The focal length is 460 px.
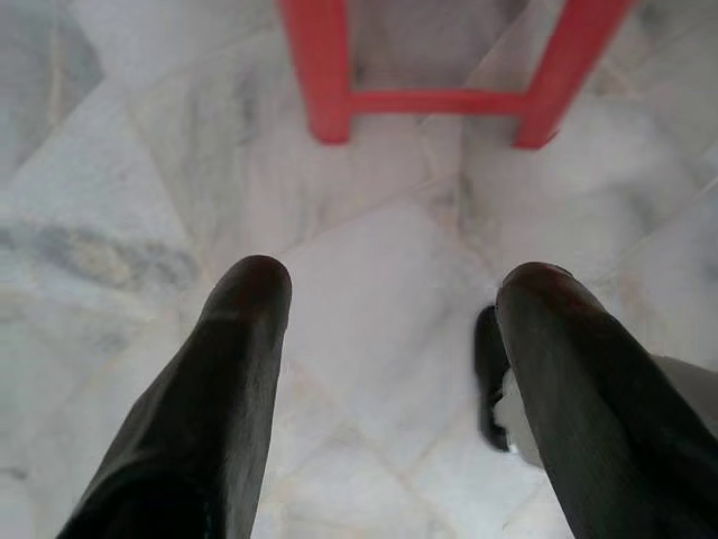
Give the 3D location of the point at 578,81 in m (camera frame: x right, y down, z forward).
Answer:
(0.216, -0.186, 0.458)

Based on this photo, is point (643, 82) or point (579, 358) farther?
point (643, 82)

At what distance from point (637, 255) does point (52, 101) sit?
90.7 cm

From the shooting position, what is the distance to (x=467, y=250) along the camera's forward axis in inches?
25.48

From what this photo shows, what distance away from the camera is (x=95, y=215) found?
0.70 metres

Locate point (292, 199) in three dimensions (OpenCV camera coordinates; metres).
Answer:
(-0.105, -0.098, 0.669)

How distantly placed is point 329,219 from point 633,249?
43.0 centimetres

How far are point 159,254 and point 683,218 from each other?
756mm

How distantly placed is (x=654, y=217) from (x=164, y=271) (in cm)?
71.2

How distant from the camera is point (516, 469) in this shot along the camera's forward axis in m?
0.63

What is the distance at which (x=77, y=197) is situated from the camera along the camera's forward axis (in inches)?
27.55

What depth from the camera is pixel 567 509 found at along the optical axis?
0.245 feet

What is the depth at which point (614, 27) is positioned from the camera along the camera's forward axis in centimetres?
37.0

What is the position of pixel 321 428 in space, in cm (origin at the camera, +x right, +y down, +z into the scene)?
(-6.2, 23.6, 66.0)

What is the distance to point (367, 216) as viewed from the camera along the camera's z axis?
65.9 centimetres

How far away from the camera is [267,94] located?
67.3 cm

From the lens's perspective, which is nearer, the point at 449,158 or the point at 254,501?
the point at 254,501

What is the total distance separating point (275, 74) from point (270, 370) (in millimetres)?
667

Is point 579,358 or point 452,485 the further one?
point 452,485

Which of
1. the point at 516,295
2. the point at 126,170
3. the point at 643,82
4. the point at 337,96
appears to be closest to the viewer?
the point at 516,295

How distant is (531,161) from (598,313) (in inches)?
24.31

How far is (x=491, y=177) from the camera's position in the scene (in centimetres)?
64.6

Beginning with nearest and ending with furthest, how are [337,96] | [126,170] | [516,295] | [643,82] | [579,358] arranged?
[579,358]
[516,295]
[337,96]
[643,82]
[126,170]
